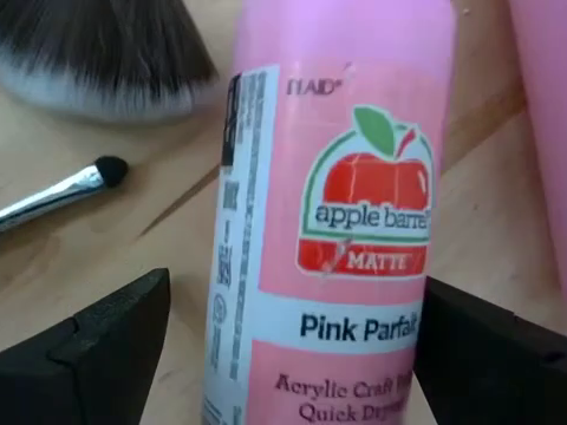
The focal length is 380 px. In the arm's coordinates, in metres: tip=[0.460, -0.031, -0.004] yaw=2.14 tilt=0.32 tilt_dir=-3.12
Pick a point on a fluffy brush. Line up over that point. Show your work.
Fluffy brush: at (102, 59)
Going straight down, the gripper lands at: (280, 283)
Error right in the image ≈ -0.046 m
Error up in the image ≈ 0.059 m
Image right, in the arm's axes = (cos(yaw), sin(yaw)) = (cos(2.14), sin(2.14)) = (-0.539, 0.842)
Image up, in the arm's axes = (-sin(yaw), cos(yaw)) = (-0.842, -0.539)
Move = error right × image right + error up × image up = -0.046 × (-0.539, 0.842) + 0.059 × (-0.842, -0.539) = (-0.025, -0.071) m
New position = tip + move = (0.460, -0.031) + (-0.025, -0.071) = (0.435, -0.102) m
Distance to move = √((-0.025)² + (-0.071)²) = 0.075 m
Lined up before the move (within 0.02 m)? 0.075 ≥ 0.02, so no
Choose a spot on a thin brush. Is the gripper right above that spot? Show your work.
Thin brush: at (102, 176)
Going straight down, the gripper lands at: (280, 283)
Error right in the image ≈ -0.049 m
Error up in the image ≈ 0.030 m
Image right, in the arm's axes = (cos(yaw), sin(yaw)) = (cos(2.14), sin(2.14)) = (-0.539, 0.842)
Image up, in the arm's axes = (-sin(yaw), cos(yaw)) = (-0.842, -0.539)
Move = error right × image right + error up × image up = -0.049 × (-0.539, 0.842) + 0.030 × (-0.842, -0.539) = (0.001, -0.057) m
New position = tip + move = (0.460, -0.031) + (0.001, -0.057) = (0.461, -0.088) m
Distance to move = √(0.001² + (-0.057)²) = 0.057 m
Lined up (within 0.02 m)? 0.057 ≥ 0.02, so no
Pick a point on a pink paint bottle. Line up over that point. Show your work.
Pink paint bottle: at (340, 86)
Going straight down, the gripper lands at: (280, 283)
Error right in the image ≈ 0.000 m
Error up in the image ≈ 0.045 m
Image right, in the arm's axes = (cos(yaw), sin(yaw)) = (cos(2.14), sin(2.14)) = (-0.539, 0.842)
Image up, in the arm's axes = (-sin(yaw), cos(yaw)) = (-0.842, -0.539)
Move = error right × image right + error up × image up = 0.000 × (-0.539, 0.842) + 0.045 × (-0.842, -0.539) = (-0.038, -0.024) m
New position = tip + move = (0.460, -0.031) + (-0.038, -0.024) = (0.422, -0.055) m
Distance to move = √((-0.038)² + (-0.024)²) = 0.045 m
Lined up before the move (within 0.02 m)? 0.045 ≥ 0.02, so no
